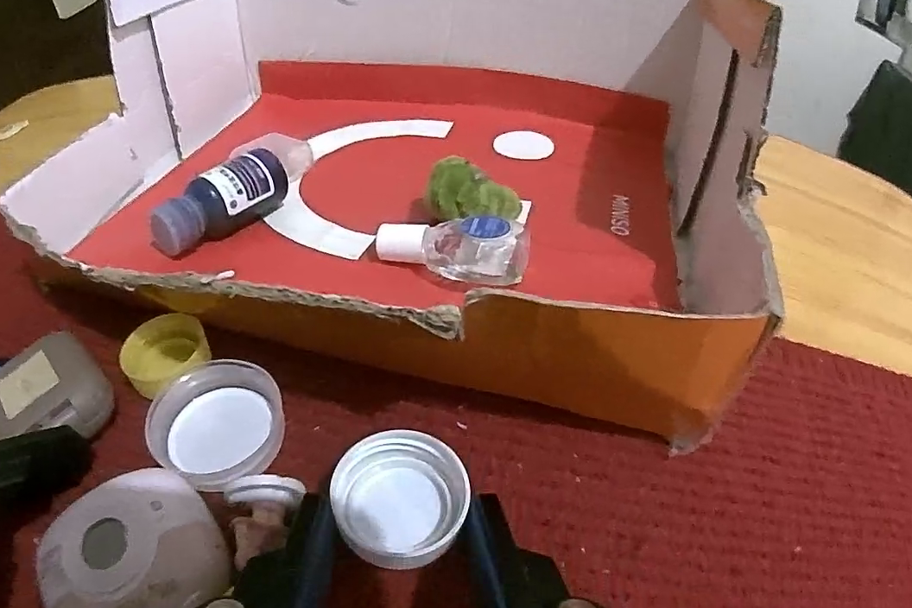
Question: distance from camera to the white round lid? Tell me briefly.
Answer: Somewhere near 12.0 cm.

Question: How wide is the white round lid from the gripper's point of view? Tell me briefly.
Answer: 3.3 cm

